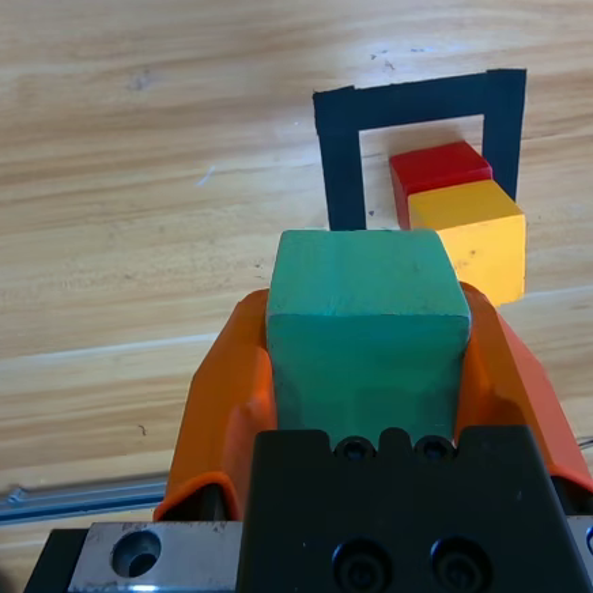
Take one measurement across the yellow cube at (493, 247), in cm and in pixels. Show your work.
True size ≈ 5.2 cm
Opposite edges: (438, 189), (524, 280)
Apparent size = √((524 − 438)² + (280 − 189)²) = 125 px
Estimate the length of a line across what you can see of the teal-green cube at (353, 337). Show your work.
True size ≈ 4.2 cm
Opposite edges: (267, 339), (468, 336)
Apparent size = √((468 − 267)² + (339 − 336)²) = 201 px
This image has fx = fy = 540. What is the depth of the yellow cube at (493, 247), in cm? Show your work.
Depth = focal length × true size ÷ apparent size = 540 × 5.2 ÷ 125 = 22.5 cm
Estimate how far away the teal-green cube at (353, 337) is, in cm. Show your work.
Depth = focal length × true size ÷ apparent size = 540 × 4.2 ÷ 201 = 11.3 cm
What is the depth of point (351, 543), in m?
0.065
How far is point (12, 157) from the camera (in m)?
0.258
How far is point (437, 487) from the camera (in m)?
0.072
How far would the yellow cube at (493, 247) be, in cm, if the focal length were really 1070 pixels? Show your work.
Depth = focal length × true size ÷ apparent size = 1070 × 5.2 ÷ 125 = 44.5 cm
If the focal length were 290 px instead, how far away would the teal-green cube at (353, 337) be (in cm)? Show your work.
Depth = focal length × true size ÷ apparent size = 290 × 4.2 ÷ 201 = 6.1 cm
